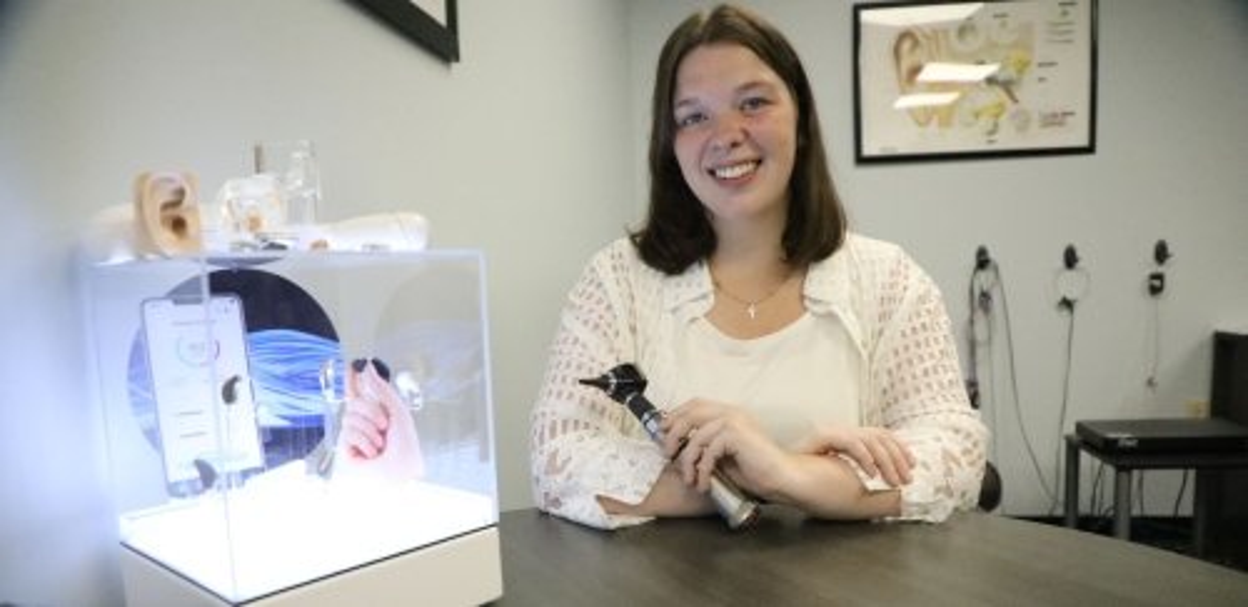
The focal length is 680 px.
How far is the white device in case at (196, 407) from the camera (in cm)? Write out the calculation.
Edge pixels: (186, 295), (213, 484)
Real size: about 14.8 cm
Apparent size = sqrt((213 - 186)^2 + (484 - 295)^2) = 191 px
Distance = focal length * real size / apparent size = 680 * 14.8 / 191 = 52.7 cm
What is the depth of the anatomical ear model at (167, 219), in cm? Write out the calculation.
Edge pixels: (167, 172), (167, 257)
Real size: about 6.5 cm
Apparent size = 257 - 172 = 85 px
Distance = focal length * real size / apparent size = 680 * 6.5 / 85 = 52.0 cm
